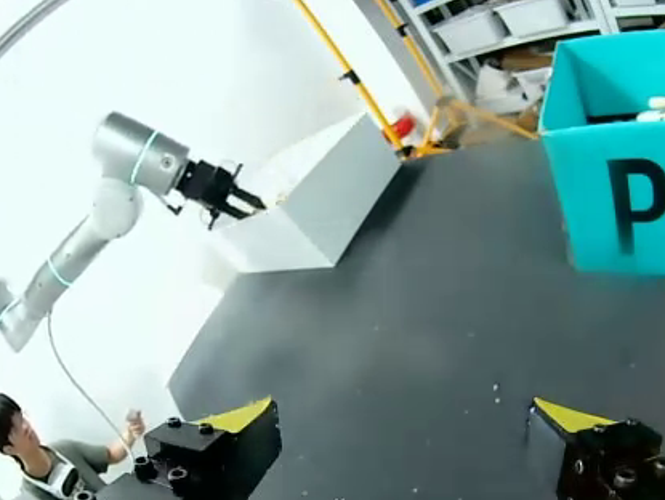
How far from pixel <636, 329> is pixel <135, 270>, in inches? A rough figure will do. 66 in
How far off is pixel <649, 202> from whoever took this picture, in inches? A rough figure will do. 7 in
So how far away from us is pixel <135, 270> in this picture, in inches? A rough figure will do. 54 in
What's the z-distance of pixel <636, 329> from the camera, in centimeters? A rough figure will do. 19 cm
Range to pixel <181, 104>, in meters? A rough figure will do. 1.53 m
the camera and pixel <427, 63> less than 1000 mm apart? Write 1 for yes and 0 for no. 0
